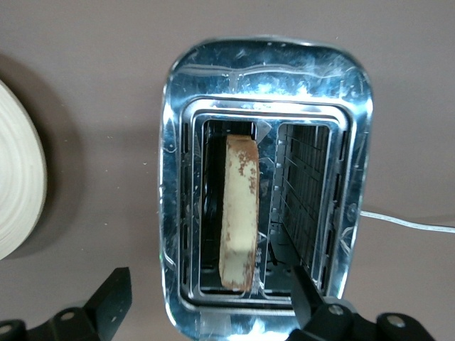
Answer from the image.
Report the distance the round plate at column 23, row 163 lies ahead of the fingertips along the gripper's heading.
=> roughly 19.6 centimeters
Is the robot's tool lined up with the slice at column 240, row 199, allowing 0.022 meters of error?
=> no
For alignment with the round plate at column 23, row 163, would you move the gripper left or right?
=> left
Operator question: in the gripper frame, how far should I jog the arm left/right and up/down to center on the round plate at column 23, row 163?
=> left by 25.2 centimeters and up by 4.8 centimeters
